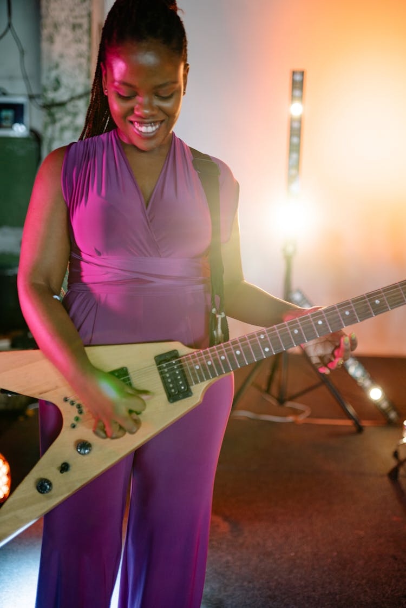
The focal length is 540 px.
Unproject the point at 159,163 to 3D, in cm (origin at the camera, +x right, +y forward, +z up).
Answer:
(-11, 135, 35)

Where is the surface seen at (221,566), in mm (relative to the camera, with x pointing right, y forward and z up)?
(81, 2326, -1140)

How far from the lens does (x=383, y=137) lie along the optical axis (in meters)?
5.90

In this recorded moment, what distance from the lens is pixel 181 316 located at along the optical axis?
4.42 ft

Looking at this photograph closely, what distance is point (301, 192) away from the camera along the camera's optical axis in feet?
19.9

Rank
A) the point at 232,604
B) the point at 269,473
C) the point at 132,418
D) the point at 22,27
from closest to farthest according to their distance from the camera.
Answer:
the point at 132,418 → the point at 232,604 → the point at 269,473 → the point at 22,27

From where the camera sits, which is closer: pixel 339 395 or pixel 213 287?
pixel 213 287

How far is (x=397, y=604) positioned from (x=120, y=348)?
1.64m

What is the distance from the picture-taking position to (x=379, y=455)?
3559 mm

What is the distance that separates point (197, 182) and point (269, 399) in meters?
3.54

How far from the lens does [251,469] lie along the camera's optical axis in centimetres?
328

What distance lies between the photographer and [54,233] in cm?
124

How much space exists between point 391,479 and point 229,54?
466cm

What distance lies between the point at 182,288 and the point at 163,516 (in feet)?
1.86

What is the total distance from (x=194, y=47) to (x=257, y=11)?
772 millimetres

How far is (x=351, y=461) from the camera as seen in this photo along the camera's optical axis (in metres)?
3.44

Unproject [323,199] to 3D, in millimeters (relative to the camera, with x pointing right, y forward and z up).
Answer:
(1360, 6062, 1186)

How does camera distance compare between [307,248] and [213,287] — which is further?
[307,248]

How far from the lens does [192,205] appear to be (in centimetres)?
133

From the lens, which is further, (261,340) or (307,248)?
(307,248)

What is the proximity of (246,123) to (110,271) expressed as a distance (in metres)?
5.09

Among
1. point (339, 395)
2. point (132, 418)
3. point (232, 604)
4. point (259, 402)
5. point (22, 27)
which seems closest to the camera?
point (132, 418)

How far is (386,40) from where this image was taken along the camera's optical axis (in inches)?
224
